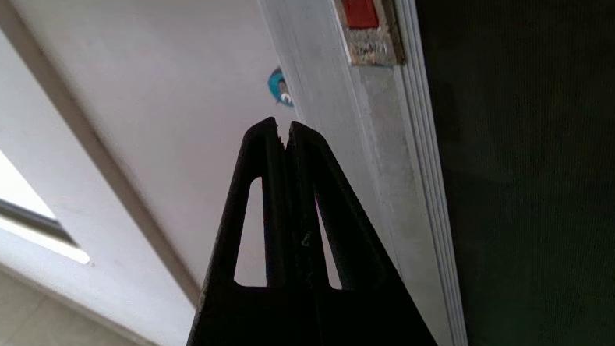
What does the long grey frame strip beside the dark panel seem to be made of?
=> Metal, likely aluminium
which one is more distant the small red latch located at (360, 9) or the spot at pixel (369, 86)
=> the spot at pixel (369, 86)
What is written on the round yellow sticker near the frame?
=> The round sticker is blue rather than yellow, and no writing on it can be made out.
For this image, determine the depth of the spot at pixel (82, 49).
=> roughly 73.2 centimetres
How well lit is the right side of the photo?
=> Very dark and dim
